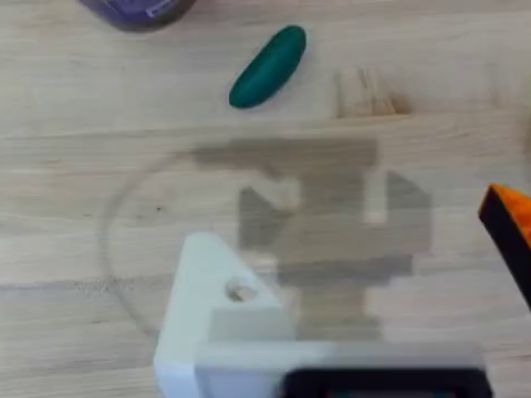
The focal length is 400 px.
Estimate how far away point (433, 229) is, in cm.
40.6
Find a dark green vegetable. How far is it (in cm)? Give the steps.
Position in the image: (270, 66)
Edges: (237, 108), (304, 30)
Apparent span = √((304 − 237)² + (108 − 30)²) = 103 px
Real span ≈ 9.7 cm
Depth = focal length × real span ÷ apparent span = 400 × 9.7 ÷ 103 = 37.7 cm
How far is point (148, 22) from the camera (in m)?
0.39
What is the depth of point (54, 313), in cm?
38.7
